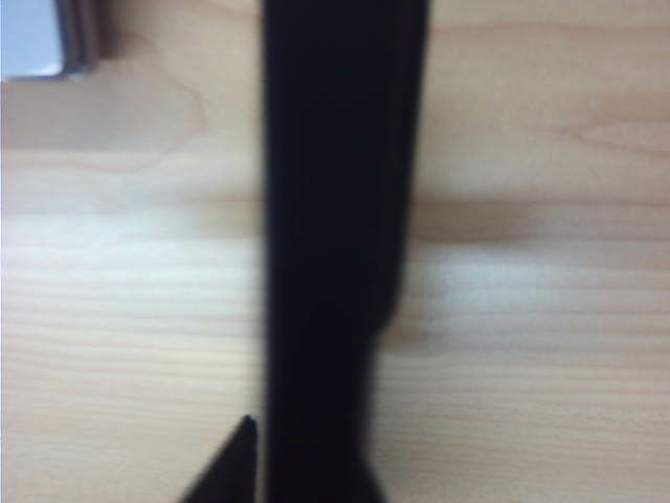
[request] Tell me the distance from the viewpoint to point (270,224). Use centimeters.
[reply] 12.2 cm
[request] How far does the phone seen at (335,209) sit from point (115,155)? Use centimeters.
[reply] 5.6 cm
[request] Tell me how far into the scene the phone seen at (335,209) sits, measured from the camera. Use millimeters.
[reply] 119 mm
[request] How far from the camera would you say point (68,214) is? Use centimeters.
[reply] 12.3 cm
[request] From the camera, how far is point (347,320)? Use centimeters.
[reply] 12.9 cm
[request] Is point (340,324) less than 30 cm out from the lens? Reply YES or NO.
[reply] YES
